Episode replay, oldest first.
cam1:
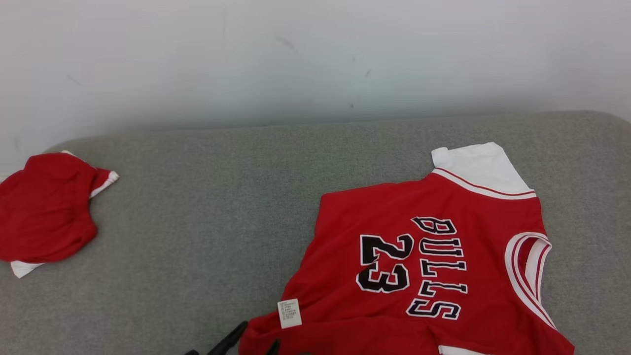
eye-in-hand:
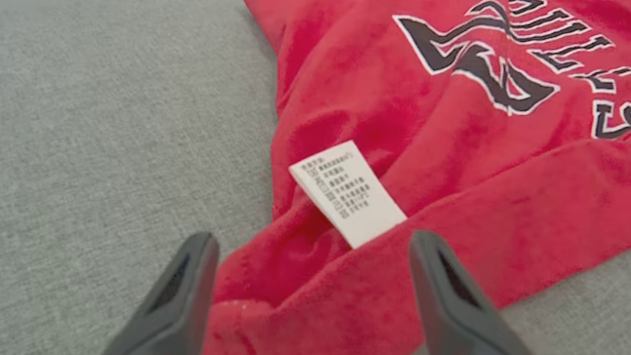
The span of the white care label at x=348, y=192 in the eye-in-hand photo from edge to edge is 3.1 cm.
